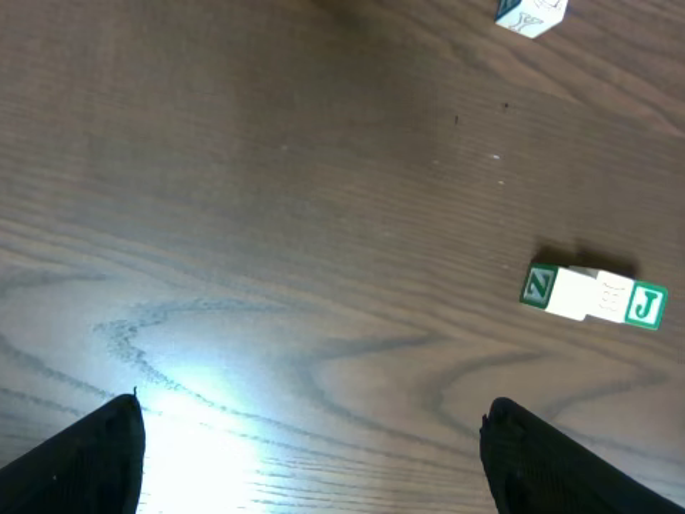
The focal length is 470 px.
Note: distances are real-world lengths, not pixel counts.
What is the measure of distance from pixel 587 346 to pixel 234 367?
0.847ft

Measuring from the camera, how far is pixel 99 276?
10.47 inches

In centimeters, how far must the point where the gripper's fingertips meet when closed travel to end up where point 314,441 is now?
23.2

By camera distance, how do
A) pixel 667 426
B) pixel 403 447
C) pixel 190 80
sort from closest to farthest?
pixel 190 80 → pixel 403 447 → pixel 667 426

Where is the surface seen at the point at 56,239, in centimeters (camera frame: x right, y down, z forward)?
(-16.7, -1.0, 25.9)

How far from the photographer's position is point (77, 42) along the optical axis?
0.254m

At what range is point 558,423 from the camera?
354 millimetres

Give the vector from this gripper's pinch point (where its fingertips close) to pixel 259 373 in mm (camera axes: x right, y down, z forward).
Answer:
(-47, 41, 200)

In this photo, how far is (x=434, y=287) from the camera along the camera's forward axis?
0.320m

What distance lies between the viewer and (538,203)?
33.5 centimetres

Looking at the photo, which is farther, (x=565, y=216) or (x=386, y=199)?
(x=565, y=216)

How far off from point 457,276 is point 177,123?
20.7cm

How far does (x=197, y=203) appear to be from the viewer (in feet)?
0.909

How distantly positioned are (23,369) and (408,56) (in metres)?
0.306

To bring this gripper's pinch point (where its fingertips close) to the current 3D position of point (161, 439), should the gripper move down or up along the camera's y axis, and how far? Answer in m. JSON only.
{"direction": "down", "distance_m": 0.080}

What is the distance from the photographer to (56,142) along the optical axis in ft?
0.836

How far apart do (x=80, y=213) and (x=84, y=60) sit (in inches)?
3.45

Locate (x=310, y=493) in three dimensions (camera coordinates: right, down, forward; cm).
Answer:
(-2.2, 15.9, 31.0)

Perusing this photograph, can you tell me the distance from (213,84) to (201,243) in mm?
96

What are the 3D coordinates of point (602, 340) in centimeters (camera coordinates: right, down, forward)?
(19.5, 6.3, 35.7)

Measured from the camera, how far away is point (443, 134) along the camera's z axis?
0.313 m

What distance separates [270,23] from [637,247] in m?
0.307

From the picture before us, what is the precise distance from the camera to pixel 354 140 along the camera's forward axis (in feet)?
0.979

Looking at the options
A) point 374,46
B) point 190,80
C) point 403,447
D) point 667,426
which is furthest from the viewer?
point 667,426

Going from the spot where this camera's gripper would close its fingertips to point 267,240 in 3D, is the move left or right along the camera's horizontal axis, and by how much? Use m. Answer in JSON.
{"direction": "left", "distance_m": 0.040}

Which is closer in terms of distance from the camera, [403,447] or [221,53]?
[221,53]

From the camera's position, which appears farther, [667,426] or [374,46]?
[667,426]
